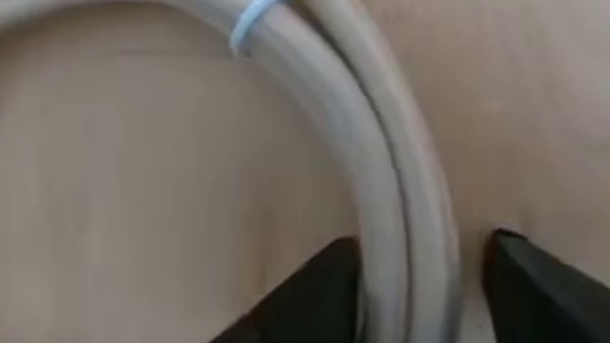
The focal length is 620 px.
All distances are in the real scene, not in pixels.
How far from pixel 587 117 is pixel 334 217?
4.3 centimetres

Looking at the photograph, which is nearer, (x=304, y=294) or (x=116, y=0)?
(x=304, y=294)

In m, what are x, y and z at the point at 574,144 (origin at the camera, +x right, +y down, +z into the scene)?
(0.042, -0.004, 0.093)

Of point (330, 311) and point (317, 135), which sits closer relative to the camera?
point (330, 311)

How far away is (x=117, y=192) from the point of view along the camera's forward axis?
4.36 inches

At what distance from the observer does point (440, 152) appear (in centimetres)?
9.8

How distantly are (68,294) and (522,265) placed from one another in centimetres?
7.8

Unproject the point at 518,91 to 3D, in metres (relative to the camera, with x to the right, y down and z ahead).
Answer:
(0.033, -0.013, 0.094)

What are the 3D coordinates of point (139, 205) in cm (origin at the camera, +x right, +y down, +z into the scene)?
(-2.8, 0.6, 11.0)

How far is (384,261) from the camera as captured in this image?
0.09 m

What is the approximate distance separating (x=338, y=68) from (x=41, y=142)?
56mm

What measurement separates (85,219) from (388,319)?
56 mm

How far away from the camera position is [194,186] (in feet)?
0.35

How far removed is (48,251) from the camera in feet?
0.38

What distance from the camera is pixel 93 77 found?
0.354 feet

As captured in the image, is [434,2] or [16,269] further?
[16,269]

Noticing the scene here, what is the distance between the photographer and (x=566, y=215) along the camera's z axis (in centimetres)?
9.6

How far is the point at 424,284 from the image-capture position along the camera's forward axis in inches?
3.49

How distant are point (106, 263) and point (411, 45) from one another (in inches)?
2.54

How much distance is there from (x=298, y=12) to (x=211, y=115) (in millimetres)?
24

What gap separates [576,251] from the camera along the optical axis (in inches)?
3.80
